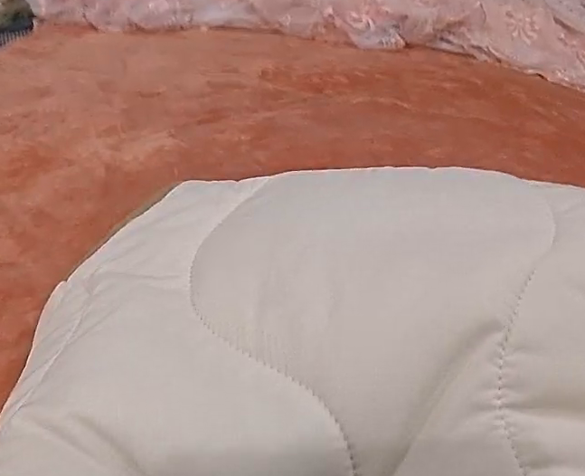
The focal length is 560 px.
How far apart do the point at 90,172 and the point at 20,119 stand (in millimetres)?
180

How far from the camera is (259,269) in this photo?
136 mm

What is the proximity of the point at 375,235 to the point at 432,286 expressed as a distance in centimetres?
2.1

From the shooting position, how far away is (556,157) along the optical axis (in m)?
0.547

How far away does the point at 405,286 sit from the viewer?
12.0 cm

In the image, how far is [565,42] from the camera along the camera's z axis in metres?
1.056

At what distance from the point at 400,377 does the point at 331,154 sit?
14.11 inches

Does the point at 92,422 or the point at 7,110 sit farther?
the point at 7,110

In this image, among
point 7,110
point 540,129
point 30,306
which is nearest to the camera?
point 30,306

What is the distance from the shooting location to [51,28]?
103.6 cm

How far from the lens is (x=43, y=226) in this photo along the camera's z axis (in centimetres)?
31.8

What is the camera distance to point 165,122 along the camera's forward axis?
49.8 cm

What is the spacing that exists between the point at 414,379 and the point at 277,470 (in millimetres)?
33

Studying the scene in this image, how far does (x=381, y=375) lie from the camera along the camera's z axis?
0.110 metres

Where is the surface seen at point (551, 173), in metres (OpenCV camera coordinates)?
(0.247, -0.073, 0.495)

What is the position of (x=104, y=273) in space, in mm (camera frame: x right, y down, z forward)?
(-56, 9, 161)

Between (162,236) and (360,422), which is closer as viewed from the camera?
(360,422)

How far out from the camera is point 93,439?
4.27 inches

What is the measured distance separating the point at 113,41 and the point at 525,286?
0.902m

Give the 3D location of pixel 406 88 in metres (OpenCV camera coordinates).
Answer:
(0.149, -0.203, 0.711)

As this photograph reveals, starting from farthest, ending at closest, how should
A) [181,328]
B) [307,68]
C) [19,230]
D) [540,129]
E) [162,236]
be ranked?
[307,68] → [540,129] → [19,230] → [162,236] → [181,328]
